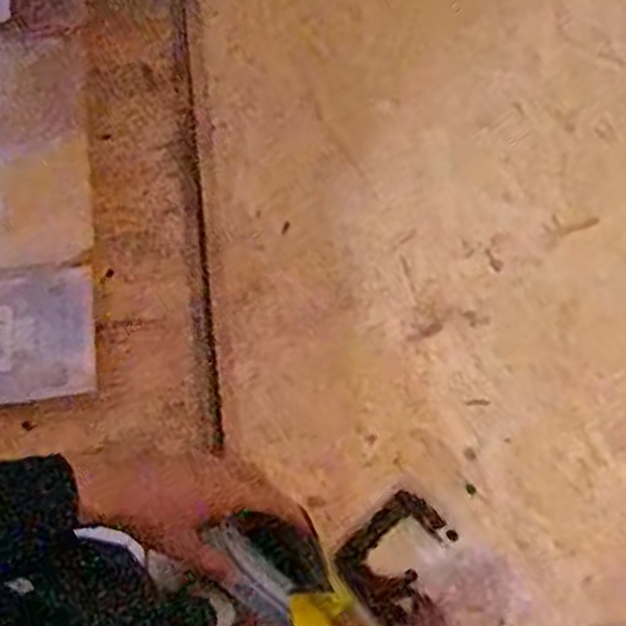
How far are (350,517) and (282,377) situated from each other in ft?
0.46

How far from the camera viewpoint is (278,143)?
862 mm

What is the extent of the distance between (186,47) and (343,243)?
0.28 meters

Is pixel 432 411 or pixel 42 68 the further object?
pixel 42 68

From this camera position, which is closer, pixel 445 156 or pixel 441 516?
pixel 441 516

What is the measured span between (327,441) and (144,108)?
1.279ft

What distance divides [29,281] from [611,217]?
1.807 feet

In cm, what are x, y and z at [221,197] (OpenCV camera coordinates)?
(-9.2, -11.5, 83.4)

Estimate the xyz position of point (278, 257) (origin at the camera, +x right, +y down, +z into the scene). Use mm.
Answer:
(-34, -53, 809)

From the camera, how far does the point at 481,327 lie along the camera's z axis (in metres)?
0.79

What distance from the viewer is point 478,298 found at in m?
0.80

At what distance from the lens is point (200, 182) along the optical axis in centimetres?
84.0

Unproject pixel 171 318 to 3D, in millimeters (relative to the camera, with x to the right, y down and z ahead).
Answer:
(-135, 5, 787)

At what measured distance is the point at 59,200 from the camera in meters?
0.79

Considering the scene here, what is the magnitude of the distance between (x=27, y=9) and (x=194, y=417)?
1.564 ft

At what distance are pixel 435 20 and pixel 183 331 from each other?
16.53 inches

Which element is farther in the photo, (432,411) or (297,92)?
(297,92)

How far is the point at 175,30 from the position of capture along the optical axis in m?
0.90

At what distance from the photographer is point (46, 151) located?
81.9cm

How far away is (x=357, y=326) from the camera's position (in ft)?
2.58

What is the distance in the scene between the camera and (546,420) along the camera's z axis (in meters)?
0.76
